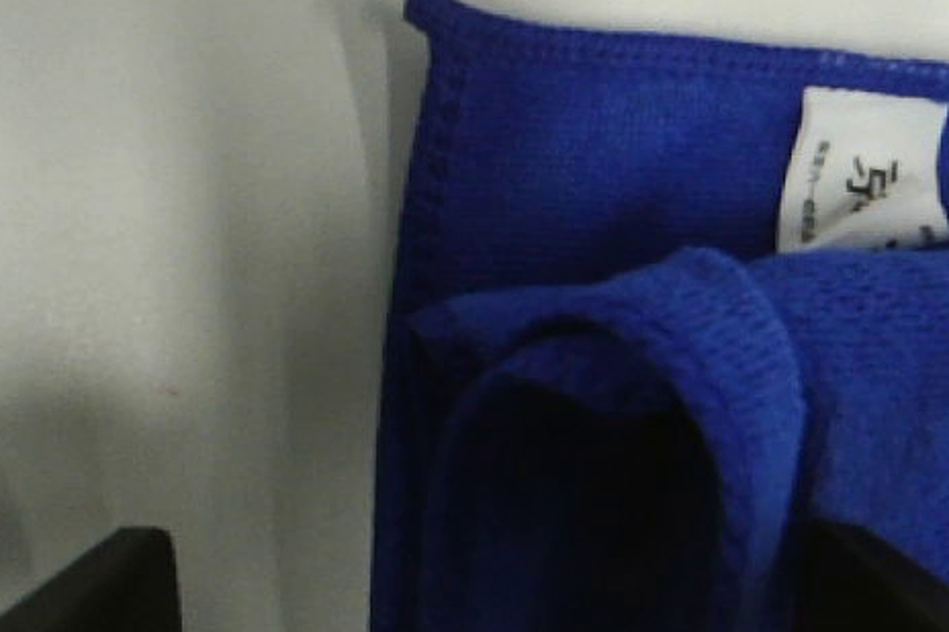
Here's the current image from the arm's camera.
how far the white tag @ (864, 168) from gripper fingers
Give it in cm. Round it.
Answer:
8 cm
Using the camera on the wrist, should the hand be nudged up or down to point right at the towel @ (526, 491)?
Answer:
up
